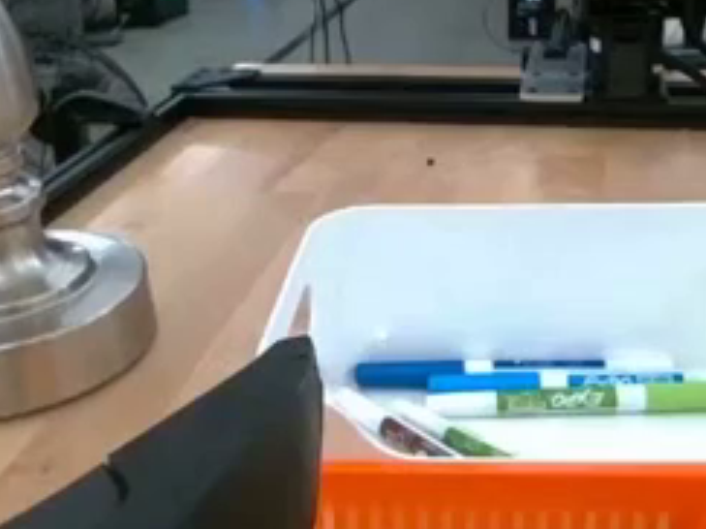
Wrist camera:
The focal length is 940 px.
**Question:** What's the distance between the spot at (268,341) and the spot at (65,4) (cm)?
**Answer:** Roughly 502 cm.

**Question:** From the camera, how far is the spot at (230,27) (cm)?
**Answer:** Roughly 485 cm.

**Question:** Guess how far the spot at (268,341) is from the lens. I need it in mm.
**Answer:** Roughly 305 mm.

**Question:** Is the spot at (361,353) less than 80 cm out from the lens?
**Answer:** Yes.

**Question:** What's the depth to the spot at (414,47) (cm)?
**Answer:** Roughly 338 cm.

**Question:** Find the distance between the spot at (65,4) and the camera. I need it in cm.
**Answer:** Roughly 491 cm.

